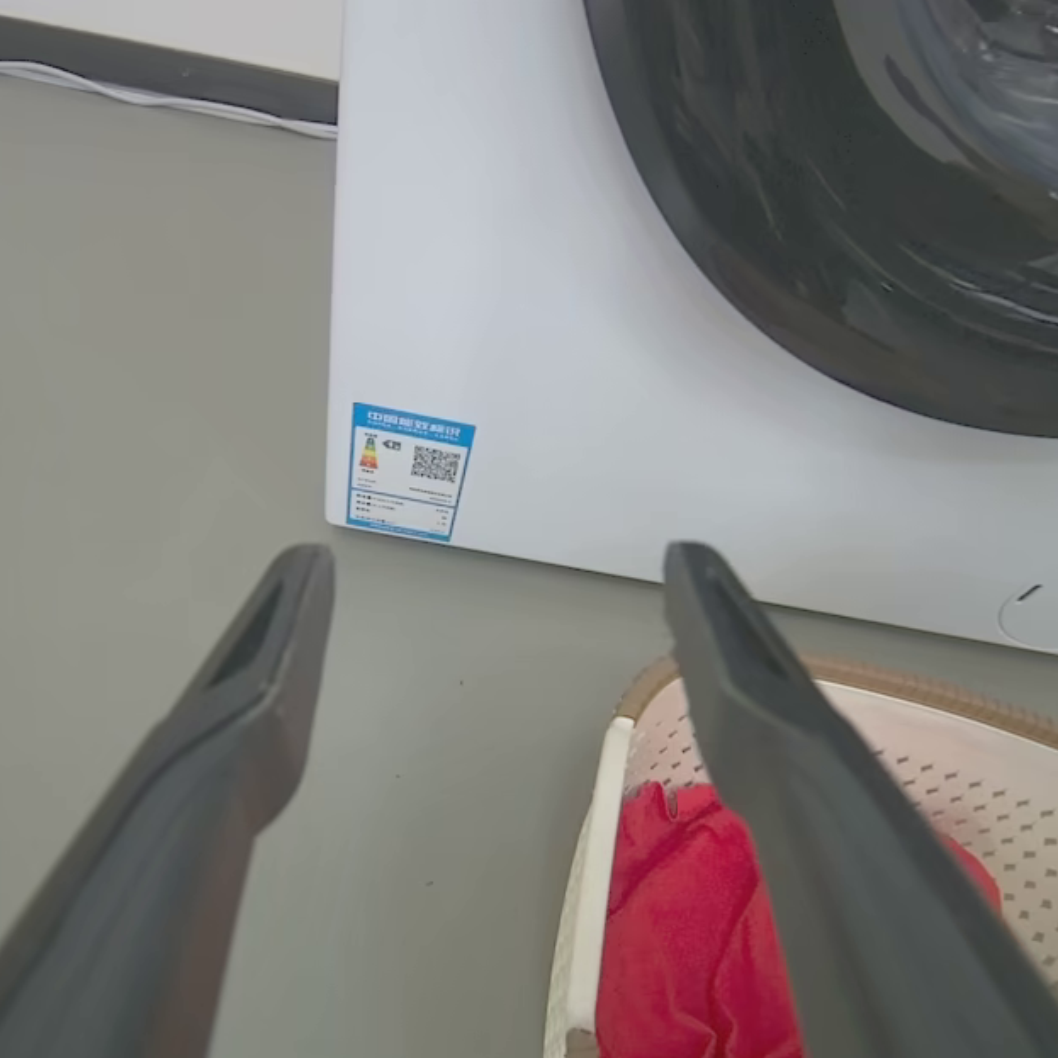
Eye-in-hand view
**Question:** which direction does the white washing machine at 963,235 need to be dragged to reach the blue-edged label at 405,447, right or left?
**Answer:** Left

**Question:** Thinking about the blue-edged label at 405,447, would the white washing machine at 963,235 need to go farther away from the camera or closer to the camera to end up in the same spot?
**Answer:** Farther

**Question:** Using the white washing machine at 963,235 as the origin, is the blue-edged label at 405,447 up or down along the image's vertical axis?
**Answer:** Down

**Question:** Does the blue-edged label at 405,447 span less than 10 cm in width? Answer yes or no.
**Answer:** Yes

